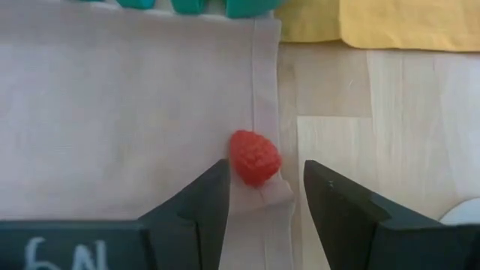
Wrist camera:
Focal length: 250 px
### Please report the distance between the fingertips and the red raspberry at pixel (254, 158). Report lengths in centimeters.
1.0

